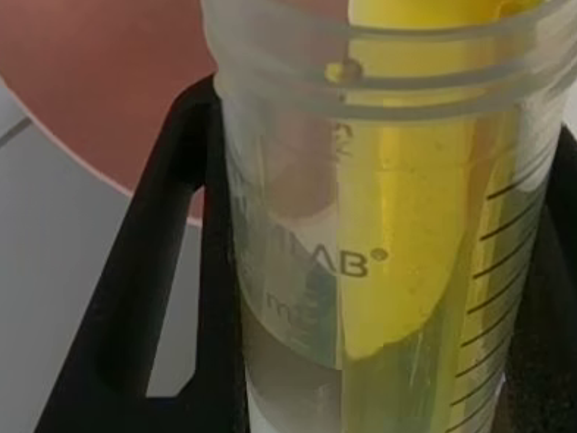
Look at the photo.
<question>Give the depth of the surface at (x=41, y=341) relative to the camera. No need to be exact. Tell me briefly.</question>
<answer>It's roughly 550 mm from the lens.</answer>
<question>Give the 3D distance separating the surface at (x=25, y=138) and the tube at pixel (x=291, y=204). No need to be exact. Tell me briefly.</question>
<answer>About 377 mm apart.</answer>
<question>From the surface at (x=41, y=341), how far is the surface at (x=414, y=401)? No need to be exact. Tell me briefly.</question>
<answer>approx 476 mm</answer>
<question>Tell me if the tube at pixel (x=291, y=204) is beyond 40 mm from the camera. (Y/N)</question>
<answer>Y.</answer>
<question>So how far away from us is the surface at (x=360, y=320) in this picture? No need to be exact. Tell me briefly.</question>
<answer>96 mm or so.</answer>
